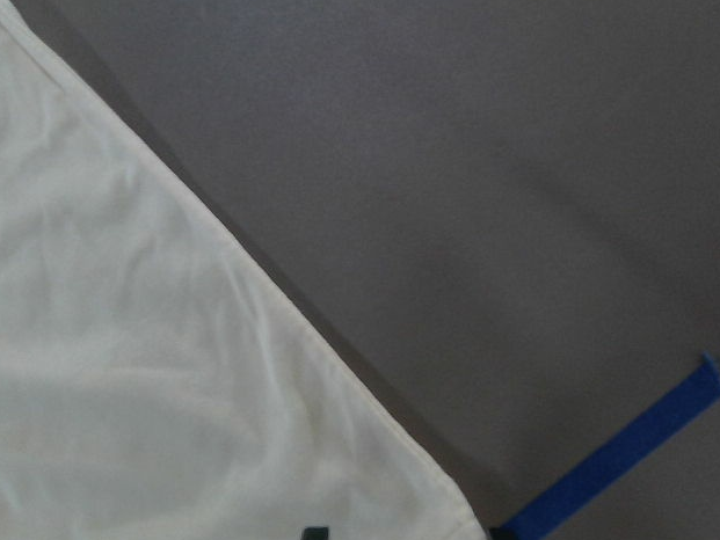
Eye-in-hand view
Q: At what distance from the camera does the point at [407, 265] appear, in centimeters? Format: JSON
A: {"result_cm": 17.6}
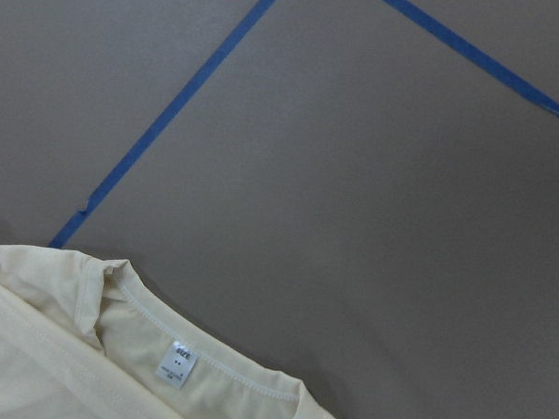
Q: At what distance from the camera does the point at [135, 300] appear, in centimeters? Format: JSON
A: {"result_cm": 30.9}
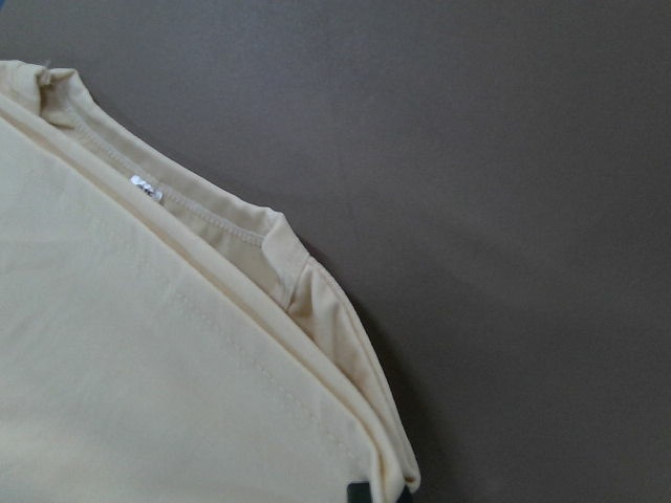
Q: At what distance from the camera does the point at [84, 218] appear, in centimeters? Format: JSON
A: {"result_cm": 22.6}
